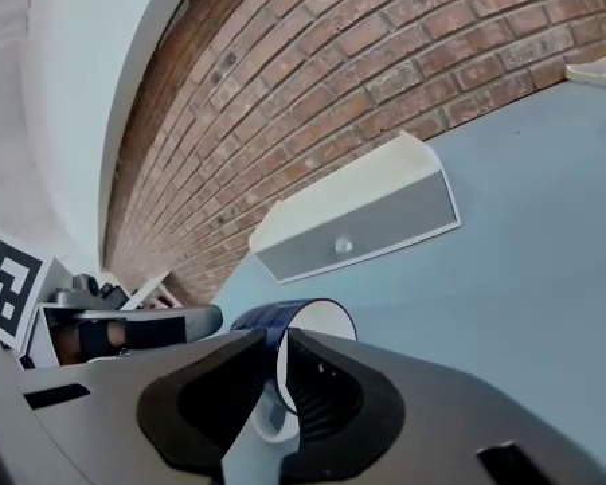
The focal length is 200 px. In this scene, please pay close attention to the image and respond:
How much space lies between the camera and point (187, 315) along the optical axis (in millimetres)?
125

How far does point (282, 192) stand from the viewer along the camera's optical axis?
0.60 meters

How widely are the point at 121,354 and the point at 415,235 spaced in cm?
26.4

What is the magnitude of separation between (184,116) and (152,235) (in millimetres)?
914

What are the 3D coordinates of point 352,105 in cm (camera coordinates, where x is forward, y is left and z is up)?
(39.8, -11.9, 30.0)

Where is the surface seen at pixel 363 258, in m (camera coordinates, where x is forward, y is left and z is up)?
(0.231, -0.069, -0.018)

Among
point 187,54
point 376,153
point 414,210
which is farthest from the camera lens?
point 187,54

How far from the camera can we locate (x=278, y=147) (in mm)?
512

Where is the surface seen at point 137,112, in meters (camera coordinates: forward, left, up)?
(0.542, 0.630, 0.514)

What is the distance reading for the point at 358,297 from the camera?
0.20 meters

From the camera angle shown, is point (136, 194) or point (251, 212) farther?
point (136, 194)

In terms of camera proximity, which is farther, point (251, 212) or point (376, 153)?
point (251, 212)

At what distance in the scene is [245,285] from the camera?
0.37 meters

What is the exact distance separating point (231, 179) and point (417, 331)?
64.5 centimetres

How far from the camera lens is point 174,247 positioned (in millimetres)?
1080

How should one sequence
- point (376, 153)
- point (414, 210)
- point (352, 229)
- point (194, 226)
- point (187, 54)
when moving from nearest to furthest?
point (414, 210) < point (352, 229) < point (376, 153) < point (187, 54) < point (194, 226)

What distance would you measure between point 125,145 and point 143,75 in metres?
0.39

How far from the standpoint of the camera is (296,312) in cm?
11.9

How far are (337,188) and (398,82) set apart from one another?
1.037ft

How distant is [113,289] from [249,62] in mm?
3492

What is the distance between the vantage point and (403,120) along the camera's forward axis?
38.6cm

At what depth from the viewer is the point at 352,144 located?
454mm

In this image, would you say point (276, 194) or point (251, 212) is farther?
point (251, 212)
